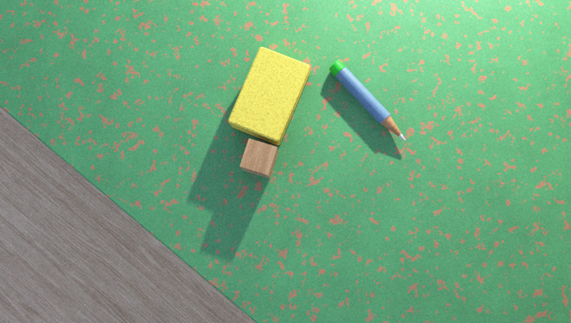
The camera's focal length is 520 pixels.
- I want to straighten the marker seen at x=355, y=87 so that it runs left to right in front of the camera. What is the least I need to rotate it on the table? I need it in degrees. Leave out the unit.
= 49
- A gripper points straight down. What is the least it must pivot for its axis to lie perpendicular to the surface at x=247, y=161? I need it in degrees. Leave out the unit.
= 0
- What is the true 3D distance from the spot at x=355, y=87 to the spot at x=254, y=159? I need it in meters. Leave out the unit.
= 0.166
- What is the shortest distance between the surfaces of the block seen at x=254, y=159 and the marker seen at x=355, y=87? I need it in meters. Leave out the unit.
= 0.124
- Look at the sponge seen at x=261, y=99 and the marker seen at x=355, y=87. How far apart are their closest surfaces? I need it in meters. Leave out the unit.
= 0.027
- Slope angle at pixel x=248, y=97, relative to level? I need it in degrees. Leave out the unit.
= 0
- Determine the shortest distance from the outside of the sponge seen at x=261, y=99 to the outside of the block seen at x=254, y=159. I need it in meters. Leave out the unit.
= 0.007
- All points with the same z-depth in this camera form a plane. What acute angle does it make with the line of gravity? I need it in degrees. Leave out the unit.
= 81
